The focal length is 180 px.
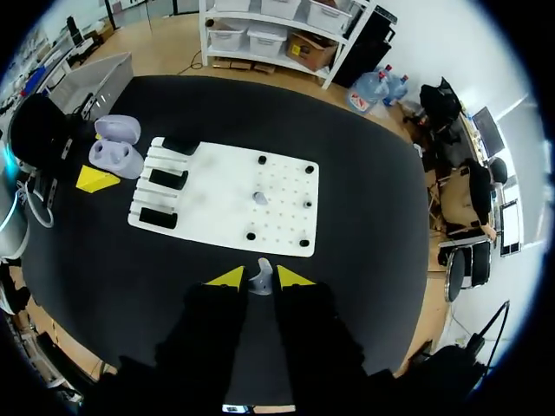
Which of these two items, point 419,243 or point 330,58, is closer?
point 419,243

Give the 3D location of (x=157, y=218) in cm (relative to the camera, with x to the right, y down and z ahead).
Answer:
(-15.1, 2.3, 22.0)

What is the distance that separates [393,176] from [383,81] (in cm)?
133.5

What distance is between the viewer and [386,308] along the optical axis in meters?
0.27

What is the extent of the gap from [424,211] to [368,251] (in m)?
0.24

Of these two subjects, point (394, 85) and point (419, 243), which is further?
point (394, 85)

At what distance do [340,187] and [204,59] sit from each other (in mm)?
1691

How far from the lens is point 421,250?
12.55 inches

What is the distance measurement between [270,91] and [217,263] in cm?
34.9

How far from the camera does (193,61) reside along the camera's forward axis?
1.27 m

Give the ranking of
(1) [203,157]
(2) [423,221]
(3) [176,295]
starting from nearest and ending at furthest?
(3) [176,295] → (1) [203,157] → (2) [423,221]

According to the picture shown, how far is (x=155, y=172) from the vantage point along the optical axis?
231mm

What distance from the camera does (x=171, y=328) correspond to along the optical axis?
0.21 metres

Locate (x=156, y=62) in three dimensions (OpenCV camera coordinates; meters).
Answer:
(-1.127, -1.426, 1.201)

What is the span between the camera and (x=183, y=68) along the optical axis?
4.028 ft

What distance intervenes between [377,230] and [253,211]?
0.24m

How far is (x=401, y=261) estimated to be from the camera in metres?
0.30

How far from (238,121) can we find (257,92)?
0.309 feet

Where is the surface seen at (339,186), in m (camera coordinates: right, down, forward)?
(0.130, -0.028, 0.312)

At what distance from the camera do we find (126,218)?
23.2 cm

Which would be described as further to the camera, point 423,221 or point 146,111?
point 423,221

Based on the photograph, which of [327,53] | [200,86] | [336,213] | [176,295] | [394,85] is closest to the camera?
[176,295]

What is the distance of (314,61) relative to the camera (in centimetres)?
113.8
